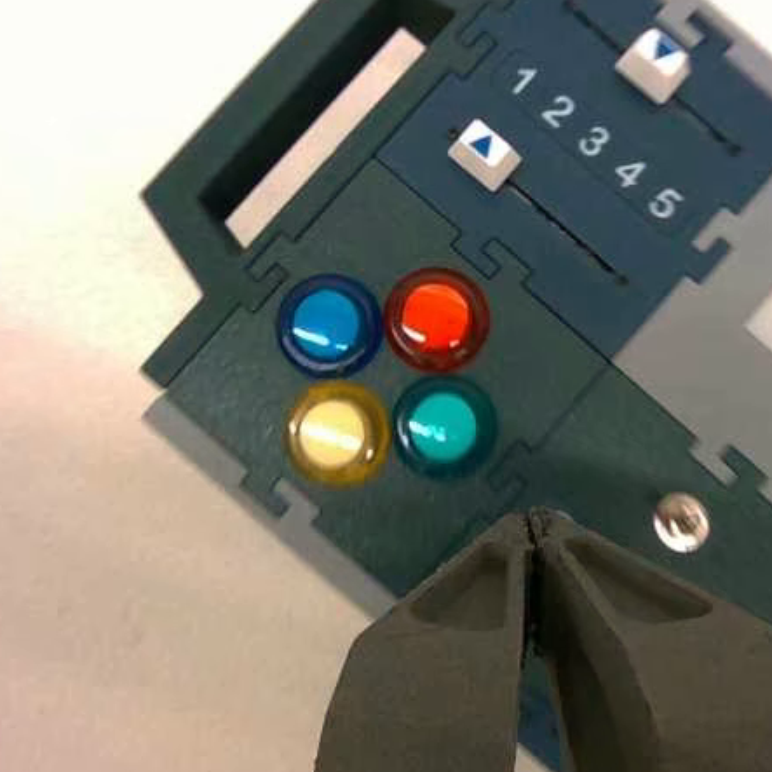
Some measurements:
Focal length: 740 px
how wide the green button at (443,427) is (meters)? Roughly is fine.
around 0.03 meters
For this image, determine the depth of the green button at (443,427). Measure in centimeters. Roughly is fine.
around 22 centimeters
